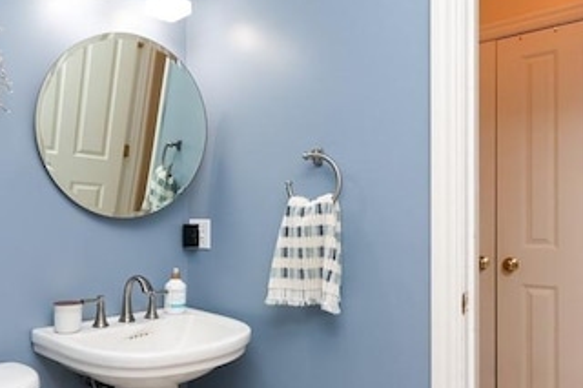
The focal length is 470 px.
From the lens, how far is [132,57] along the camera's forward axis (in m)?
1.64

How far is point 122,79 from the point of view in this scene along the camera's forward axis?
1.60 m

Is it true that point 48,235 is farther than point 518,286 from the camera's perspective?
No

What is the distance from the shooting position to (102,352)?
3.67 feet

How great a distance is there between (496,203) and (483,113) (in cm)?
47

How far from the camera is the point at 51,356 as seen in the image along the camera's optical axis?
1245 millimetres

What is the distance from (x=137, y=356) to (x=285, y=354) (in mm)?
590

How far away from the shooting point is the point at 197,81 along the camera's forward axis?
1831mm

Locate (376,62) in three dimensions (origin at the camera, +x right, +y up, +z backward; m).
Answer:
(0.23, 0.37, -1.42)

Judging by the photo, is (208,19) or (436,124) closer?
(436,124)

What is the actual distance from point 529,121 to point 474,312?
1491mm

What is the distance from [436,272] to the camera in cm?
126

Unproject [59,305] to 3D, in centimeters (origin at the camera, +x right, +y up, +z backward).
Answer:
(-71, -34, -132)

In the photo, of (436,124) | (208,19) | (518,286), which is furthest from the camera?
(518,286)

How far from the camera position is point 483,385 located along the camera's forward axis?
2463 millimetres

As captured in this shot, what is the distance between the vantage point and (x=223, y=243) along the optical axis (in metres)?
1.72

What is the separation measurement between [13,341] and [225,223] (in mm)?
800

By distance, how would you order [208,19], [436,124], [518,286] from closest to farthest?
[436,124] → [208,19] → [518,286]

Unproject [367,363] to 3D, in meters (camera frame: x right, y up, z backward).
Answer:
(0.21, -0.50, -1.38)

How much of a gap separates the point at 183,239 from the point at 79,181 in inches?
18.9

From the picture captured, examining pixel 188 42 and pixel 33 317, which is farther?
pixel 188 42

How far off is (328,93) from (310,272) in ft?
1.80

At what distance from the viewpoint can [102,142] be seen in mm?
1539
